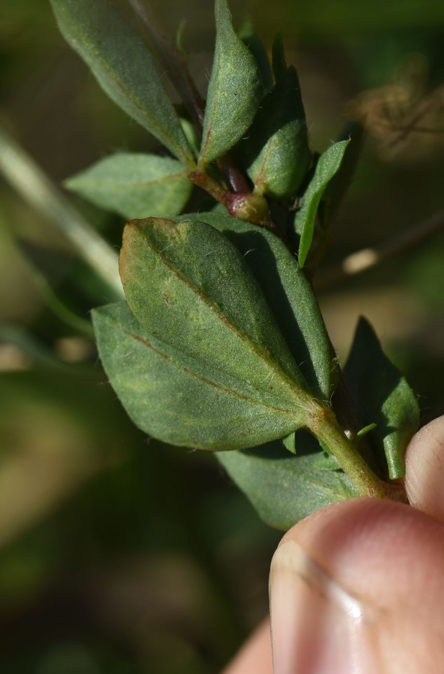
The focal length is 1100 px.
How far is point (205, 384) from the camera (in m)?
0.090
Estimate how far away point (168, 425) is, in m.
0.092
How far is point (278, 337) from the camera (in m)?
0.087
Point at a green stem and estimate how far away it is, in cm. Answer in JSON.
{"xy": [353, 460], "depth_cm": 8.7}
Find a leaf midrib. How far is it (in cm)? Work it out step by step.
Pixel: (234, 329)
Edge pixels: (136, 225), (308, 410)
Size in pixels = sqrt((308 - 136)^2 + (410 - 225)^2) = 253 px
Physical size: about 2.0 cm
Distance from the camera = focal length * physical size / size in pixels = 1100 * 2.0 / 253 = 8.7 cm
